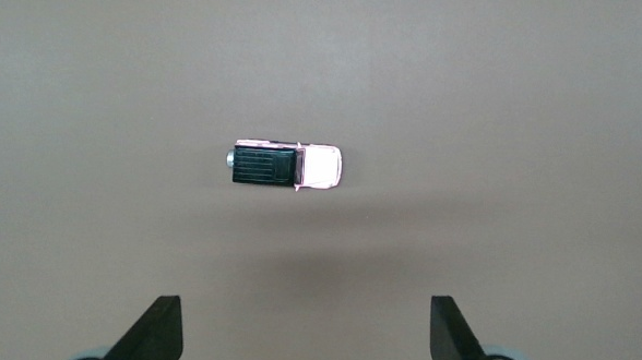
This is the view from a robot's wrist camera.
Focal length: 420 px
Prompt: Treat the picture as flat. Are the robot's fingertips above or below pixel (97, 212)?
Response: In the picture, the robot's fingertips are below pixel (97, 212).

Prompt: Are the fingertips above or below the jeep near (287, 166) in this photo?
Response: The fingertips appear below the jeep near (287, 166) in the photo.

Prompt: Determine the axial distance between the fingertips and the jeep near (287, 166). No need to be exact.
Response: Something like 32 cm.

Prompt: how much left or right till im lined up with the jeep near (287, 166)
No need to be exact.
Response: It's 4 cm left.

